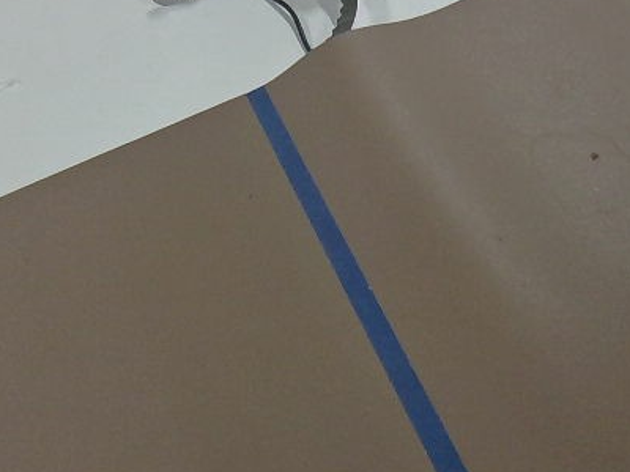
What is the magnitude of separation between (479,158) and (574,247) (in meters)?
0.059

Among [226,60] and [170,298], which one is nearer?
[170,298]

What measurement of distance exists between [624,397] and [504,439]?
0.047 meters

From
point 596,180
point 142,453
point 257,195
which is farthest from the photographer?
point 257,195

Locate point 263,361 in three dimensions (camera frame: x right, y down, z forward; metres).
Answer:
(-0.020, 0.050, 0.298)

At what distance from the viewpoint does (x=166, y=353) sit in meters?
0.308

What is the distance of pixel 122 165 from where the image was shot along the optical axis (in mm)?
359

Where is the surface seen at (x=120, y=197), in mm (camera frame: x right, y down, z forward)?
(-92, -18, 350)

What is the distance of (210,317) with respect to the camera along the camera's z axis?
0.312 metres

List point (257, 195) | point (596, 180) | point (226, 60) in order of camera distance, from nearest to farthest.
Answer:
point (596, 180) → point (257, 195) → point (226, 60)

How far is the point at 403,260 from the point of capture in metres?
0.308

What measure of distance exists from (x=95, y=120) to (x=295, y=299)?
0.901 feet

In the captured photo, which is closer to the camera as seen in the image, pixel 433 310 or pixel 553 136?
pixel 433 310

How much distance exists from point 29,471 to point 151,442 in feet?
0.162

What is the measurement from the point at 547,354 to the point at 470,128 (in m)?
0.112

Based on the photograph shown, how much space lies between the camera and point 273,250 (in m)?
0.322

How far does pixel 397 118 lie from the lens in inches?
13.55

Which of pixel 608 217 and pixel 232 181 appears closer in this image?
pixel 608 217

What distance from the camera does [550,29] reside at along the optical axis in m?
0.356

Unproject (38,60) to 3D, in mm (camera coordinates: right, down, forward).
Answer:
(-207, -132, 554)

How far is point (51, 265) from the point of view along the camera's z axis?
1.110 feet

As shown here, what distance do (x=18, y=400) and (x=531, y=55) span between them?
0.278 m

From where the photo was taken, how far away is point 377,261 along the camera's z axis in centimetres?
31.0
